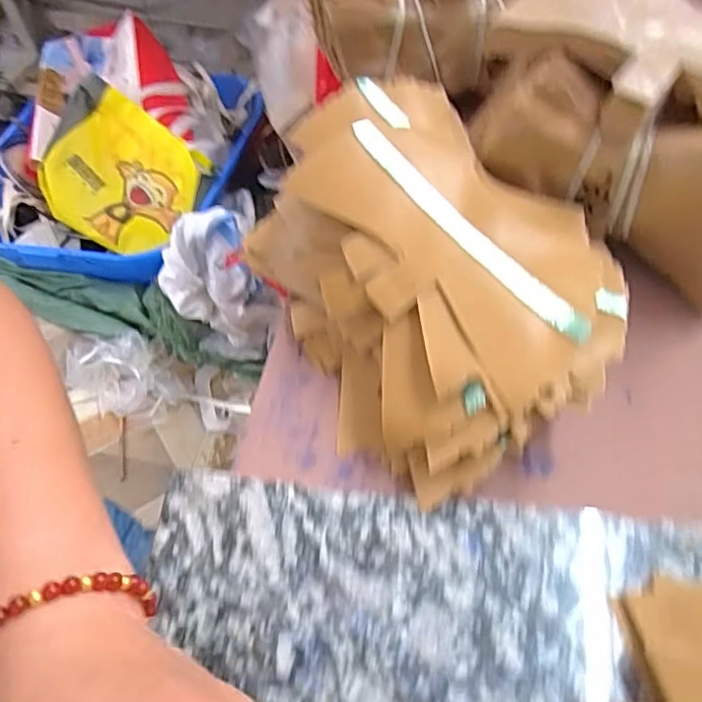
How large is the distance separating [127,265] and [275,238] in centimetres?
79.8

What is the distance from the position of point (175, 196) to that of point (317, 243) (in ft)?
3.17

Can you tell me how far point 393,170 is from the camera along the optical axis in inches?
12.35

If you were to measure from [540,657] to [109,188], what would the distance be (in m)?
1.19

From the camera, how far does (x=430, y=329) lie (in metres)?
0.28

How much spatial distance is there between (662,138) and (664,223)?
4.6 cm

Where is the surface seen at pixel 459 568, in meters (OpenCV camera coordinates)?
(0.049, 0.097, 0.269)

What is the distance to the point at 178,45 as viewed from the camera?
1.60 m

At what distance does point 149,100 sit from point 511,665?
1.26m

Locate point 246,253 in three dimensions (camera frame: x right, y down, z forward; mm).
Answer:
(-67, -63, 388)

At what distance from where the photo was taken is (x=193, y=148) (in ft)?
3.89

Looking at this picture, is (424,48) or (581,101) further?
(424,48)

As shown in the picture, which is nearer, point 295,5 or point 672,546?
point 672,546

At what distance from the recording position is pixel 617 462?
12.29 inches

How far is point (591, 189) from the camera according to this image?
0.34 m

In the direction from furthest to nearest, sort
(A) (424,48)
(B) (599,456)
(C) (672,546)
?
(A) (424,48), (B) (599,456), (C) (672,546)

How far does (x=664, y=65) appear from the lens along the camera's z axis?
298mm

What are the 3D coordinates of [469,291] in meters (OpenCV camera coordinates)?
(0.057, -0.029, 0.290)

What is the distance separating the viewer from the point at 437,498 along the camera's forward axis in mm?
282

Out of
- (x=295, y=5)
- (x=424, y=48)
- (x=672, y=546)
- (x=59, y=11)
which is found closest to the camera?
(x=672, y=546)

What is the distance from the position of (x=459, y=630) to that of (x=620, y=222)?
0.24 meters

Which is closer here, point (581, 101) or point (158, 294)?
point (581, 101)

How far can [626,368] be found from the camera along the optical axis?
34.0 centimetres
